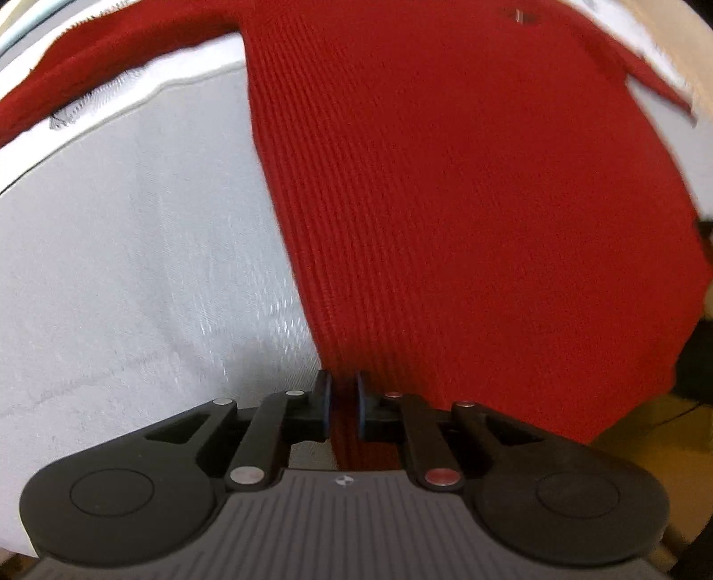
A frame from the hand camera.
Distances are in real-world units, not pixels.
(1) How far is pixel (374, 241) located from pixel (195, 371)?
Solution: 11 centimeters
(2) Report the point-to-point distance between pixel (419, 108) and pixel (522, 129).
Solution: 7 centimeters
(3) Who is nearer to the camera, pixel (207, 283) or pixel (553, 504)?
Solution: Pixel (553, 504)
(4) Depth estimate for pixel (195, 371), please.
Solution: 15 centimeters
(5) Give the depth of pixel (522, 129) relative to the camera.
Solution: 17 centimeters
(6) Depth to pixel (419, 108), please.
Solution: 16 centimeters
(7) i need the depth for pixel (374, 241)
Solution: 15 centimeters
